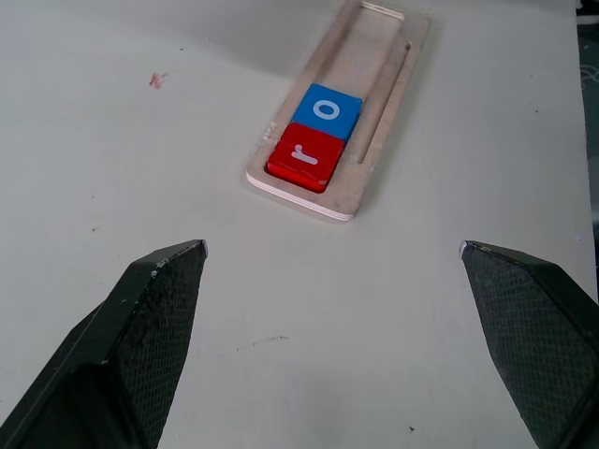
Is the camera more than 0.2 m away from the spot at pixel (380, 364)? no
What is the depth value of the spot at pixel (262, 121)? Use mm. about 196 mm
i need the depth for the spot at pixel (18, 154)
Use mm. about 170 mm
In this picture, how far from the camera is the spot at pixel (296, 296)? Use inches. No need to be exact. about 6 in
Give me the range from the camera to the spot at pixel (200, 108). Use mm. about 194 mm
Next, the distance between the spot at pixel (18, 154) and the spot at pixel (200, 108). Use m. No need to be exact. about 0.09 m
